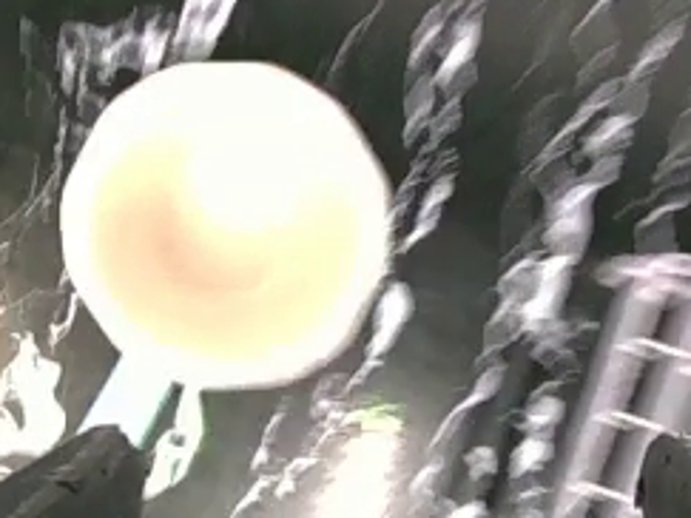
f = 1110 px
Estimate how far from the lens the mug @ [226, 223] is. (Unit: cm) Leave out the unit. 28.2
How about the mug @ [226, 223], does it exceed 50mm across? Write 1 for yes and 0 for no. 1
